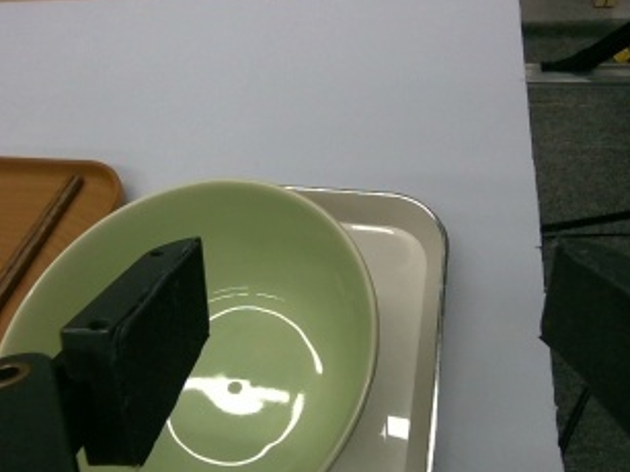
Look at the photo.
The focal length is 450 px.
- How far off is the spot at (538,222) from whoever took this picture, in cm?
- 21cm
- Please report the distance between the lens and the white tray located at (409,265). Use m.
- 0.21m
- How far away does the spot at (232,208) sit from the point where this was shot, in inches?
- 7in
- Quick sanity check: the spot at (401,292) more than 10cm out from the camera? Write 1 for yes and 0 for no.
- 1
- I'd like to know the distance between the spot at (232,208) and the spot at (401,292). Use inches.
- 3in
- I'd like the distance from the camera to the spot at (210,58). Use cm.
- 34cm
